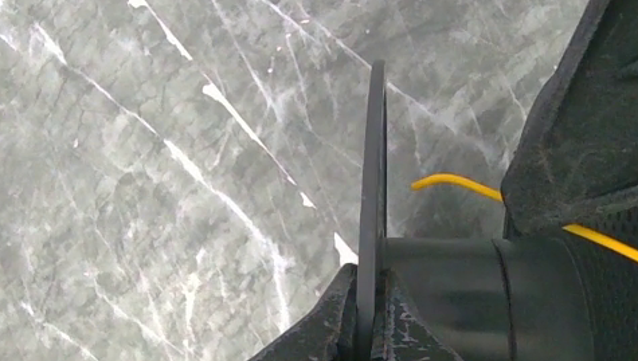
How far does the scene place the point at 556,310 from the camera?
15.5cm

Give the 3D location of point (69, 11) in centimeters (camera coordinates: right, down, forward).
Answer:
(-14.6, -10.0, 37.0)

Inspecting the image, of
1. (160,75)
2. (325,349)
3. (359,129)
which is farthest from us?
(160,75)

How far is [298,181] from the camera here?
32.6 centimetres

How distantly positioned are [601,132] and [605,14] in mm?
21

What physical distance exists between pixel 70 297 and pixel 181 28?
0.557 feet

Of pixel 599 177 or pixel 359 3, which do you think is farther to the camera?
pixel 359 3

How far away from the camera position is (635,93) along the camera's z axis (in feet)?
0.324

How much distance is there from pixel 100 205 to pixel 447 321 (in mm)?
256

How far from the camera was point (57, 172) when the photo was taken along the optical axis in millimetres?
366

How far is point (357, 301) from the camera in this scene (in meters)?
0.114

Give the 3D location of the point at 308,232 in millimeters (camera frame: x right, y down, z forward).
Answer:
(-5, 29, 323)

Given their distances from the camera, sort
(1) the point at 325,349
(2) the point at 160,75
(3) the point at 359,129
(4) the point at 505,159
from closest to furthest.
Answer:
(1) the point at 325,349
(4) the point at 505,159
(3) the point at 359,129
(2) the point at 160,75

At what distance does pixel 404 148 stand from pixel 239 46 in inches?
4.37

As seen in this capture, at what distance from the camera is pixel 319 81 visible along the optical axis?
32.7 centimetres

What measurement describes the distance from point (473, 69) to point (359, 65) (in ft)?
0.204

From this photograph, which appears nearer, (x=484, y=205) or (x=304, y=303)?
(x=484, y=205)

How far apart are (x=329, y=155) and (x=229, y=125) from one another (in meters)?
0.061

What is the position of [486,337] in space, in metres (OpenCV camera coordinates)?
(0.048, 0.045, 0.158)

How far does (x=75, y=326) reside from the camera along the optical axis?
35.6 cm

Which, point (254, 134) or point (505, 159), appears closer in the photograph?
point (505, 159)

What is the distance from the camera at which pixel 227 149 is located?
1.110 ft

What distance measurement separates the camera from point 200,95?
34.5 cm
